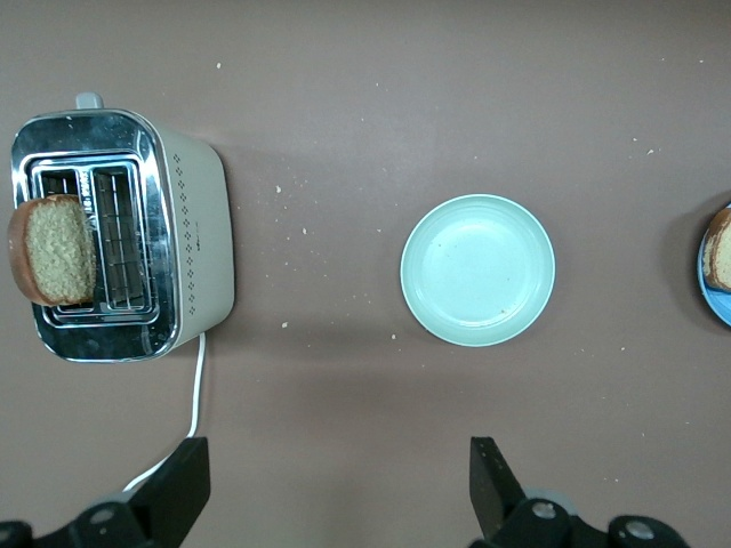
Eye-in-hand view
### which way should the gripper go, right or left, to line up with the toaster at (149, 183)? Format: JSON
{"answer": "left"}

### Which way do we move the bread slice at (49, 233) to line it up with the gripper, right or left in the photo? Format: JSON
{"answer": "right"}

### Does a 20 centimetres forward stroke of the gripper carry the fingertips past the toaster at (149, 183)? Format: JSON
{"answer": false}

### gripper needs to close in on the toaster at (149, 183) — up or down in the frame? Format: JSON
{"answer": "up"}

